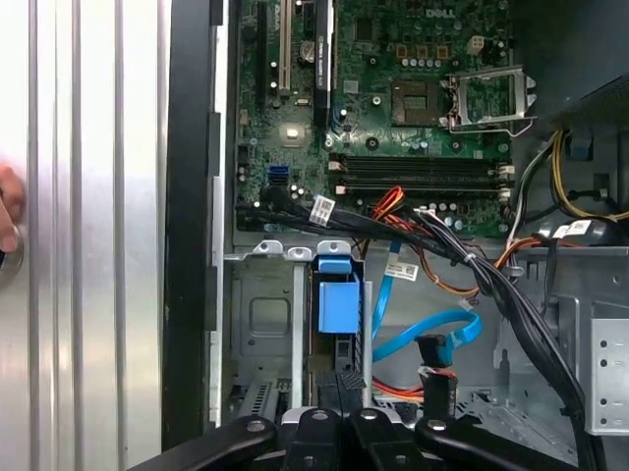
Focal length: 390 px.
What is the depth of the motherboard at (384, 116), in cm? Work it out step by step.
Physical size ≈ 23.3 cm
Endpoints: (238, 114), (511, 119)
Size in pixels = sqrt((511 - 238)^2 + (119 - 114)^2) = 273 px
Distance = focal length * physical size / size in pixels = 390 * 23.3 / 273 = 33.3 cm
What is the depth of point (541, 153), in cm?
34.0
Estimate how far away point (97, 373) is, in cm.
35.6
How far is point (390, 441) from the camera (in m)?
0.098
